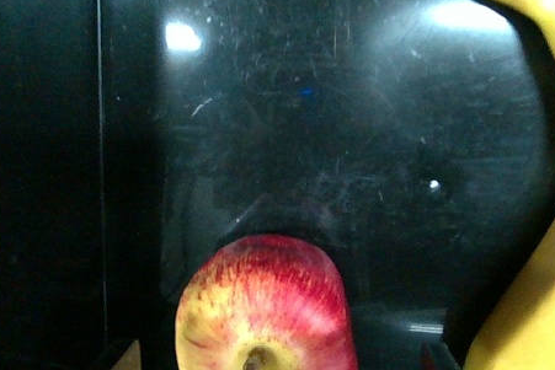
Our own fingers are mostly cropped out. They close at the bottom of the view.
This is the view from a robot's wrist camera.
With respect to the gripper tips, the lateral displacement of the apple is 4 millimeters left.
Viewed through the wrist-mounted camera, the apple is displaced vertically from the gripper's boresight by 14 millimeters up.
